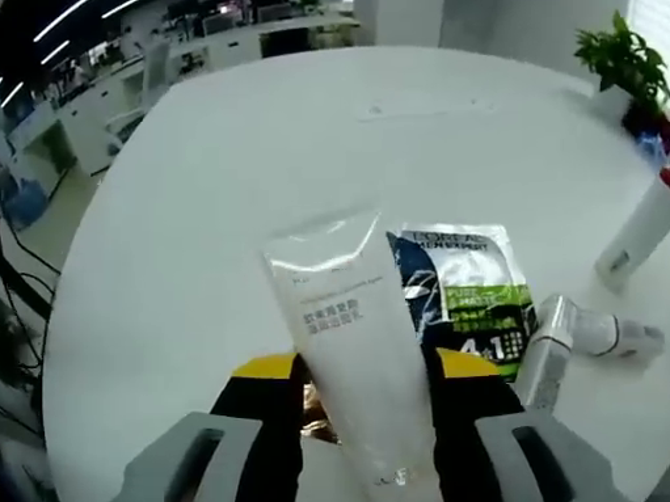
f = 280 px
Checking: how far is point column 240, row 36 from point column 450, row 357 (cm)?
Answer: My estimate is 225.0 centimetres.
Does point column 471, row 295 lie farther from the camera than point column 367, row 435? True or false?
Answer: true
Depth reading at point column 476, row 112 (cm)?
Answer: Roughly 39.2 centimetres from the viewpoint.
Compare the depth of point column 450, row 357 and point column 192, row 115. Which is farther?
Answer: The farther one is point column 192, row 115.
